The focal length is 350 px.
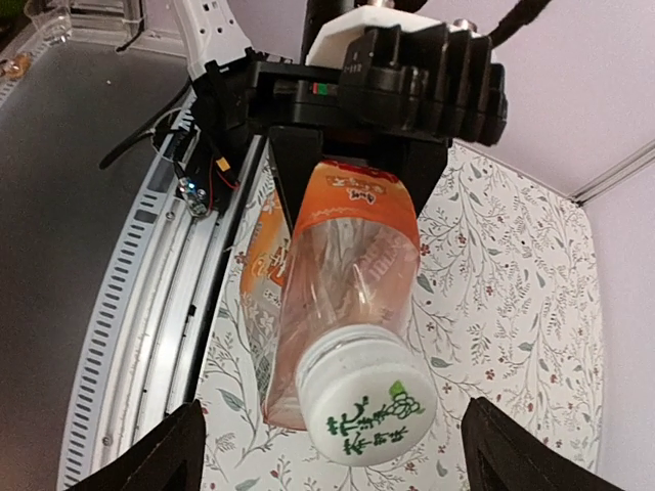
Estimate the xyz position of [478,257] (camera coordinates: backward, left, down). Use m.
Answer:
(-0.508, -0.232, 0.021)

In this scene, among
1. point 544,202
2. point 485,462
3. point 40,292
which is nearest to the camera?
point 485,462

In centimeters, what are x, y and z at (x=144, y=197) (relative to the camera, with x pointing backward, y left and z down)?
(-39.4, 23.1, -5.7)

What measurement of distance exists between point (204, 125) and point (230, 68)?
7.1cm

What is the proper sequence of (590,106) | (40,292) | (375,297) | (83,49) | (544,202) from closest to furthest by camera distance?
(375,297) → (40,292) → (83,49) → (590,106) → (544,202)

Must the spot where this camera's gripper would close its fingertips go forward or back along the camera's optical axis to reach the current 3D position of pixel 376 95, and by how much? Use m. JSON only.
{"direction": "back", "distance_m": 0.028}

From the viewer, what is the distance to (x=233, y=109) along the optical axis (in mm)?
337

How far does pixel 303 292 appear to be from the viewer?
107mm

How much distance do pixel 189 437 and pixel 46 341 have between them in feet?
1.180

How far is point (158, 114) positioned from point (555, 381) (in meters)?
0.750

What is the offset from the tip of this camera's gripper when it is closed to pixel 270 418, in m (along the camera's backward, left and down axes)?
(-0.023, 0.023, 0.012)

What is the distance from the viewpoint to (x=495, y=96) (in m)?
0.064

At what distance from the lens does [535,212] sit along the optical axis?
23.36 inches

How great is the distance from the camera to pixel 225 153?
395mm

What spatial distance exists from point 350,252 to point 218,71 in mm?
288

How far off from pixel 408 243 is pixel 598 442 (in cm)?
69.7

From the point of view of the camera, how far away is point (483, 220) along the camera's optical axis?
0.539m

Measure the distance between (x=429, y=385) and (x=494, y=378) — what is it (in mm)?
464

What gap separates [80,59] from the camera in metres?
0.435

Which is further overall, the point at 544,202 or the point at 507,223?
the point at 544,202

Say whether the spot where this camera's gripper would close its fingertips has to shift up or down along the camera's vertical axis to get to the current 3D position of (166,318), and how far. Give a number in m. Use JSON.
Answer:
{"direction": "down", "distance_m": 0.031}

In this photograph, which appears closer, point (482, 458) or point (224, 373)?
point (482, 458)

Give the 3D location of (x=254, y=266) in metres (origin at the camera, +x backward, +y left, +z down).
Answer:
(-0.209, 0.045, 0.014)

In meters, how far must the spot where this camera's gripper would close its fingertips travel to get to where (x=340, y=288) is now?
0.040

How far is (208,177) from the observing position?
0.414 m

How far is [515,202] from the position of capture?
584 millimetres

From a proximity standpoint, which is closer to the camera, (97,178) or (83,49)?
(97,178)
